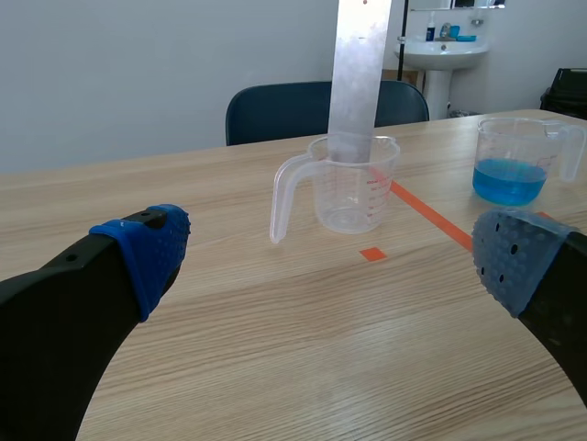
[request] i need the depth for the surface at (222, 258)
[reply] 36.0 cm
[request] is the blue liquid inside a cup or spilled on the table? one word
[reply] cup
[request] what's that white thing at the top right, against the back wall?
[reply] it's a white pedestal sink.
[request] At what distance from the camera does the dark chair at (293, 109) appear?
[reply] 76.7 cm
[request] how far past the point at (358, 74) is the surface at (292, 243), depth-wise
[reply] 5.5 cm
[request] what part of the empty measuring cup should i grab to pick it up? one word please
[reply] handle
